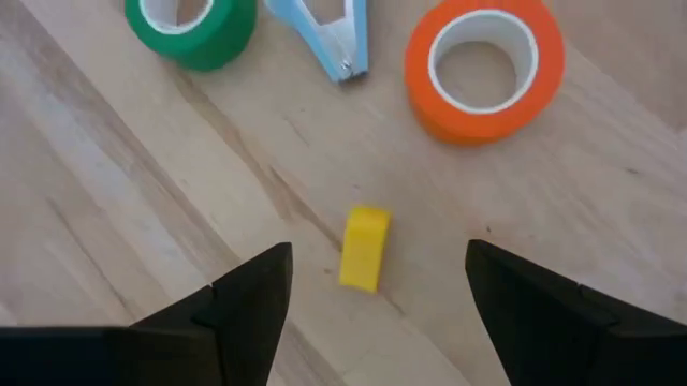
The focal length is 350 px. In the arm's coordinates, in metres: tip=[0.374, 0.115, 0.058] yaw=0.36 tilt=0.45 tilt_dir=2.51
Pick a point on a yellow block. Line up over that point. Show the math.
Yellow block: pixel (368, 219)
Spot straight below the gripper: (400, 236)
Gap right in the image ≈ -0.010 m
Gap up in the image ≈ 0.009 m
Image right, in the arm's axes = (cos(yaw), sin(yaw)) = (cos(0.36), sin(0.36)) = (0.936, 0.352)
Image up, in the arm's axes = (-sin(yaw), cos(yaw)) = (-0.352, 0.936)
Move = gap right × image right + gap up × image up = -0.010 × (0.936, 0.352) + 0.009 × (-0.352, 0.936) = (-0.013, 0.005) m
New position = tip + move = (0.374, 0.115) + (-0.013, 0.005) = (0.361, 0.120) m
Distance to move = √((-0.013)² + 0.005²) = 0.014 m
Lined up already (within 0.02 m)? 0.014 < 0.02, so yes
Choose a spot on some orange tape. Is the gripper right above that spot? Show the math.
Orange tape: pixel (509, 23)
Spot straight below the gripper: (400, 236)
Gap right in the image ≈ 0.046 m
Gap up in the image ≈ 0.088 m
Image right, in the arm's axes = (cos(yaw), sin(yaw)) = (cos(0.36), sin(0.36)) = (0.936, 0.352)
Image up, in the arm's axes = (-sin(yaw), cos(yaw)) = (-0.352, 0.936)
Move = gap right × image right + gap up × image up = 0.046 × (0.936, 0.352) + 0.088 × (-0.352, 0.936) = (0.012, 0.099) m
New position = tip + move = (0.374, 0.115) + (0.012, 0.099) = (0.386, 0.214) m
Distance to move = √(0.012² + 0.099²) = 0.100 m
Lined up (within 0.02 m)? 0.100 ≥ 0.02, so no
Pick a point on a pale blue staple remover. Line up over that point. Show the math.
Pale blue staple remover: pixel (337, 38)
Spot straight below the gripper: (400, 236)
Gap right in the image ≈ -0.027 m
Gap up in the image ≈ 0.091 m
Image right, in the arm's axes = (cos(yaw), sin(yaw)) = (cos(0.36), sin(0.36)) = (0.936, 0.352)
Image up, in the arm's axes = (-sin(yaw), cos(yaw)) = (-0.352, 0.936)
Move = gap right × image right + gap up × image up = -0.027 × (0.936, 0.352) + 0.091 × (-0.352, 0.936) = (-0.057, 0.076) m
New position = tip + move = (0.374, 0.115) + (-0.057, 0.076) = (0.317, 0.191) m
Distance to move = √((-0.057)² + 0.076²) = 0.095 m
Lined up already (within 0.02 m)? 0.095 ≥ 0.02, so no
